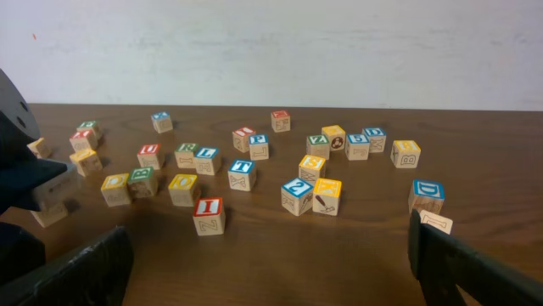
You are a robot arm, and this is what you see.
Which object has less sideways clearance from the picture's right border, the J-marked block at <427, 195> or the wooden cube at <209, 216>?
The J-marked block.
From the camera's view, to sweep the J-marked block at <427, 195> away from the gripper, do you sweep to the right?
Yes.
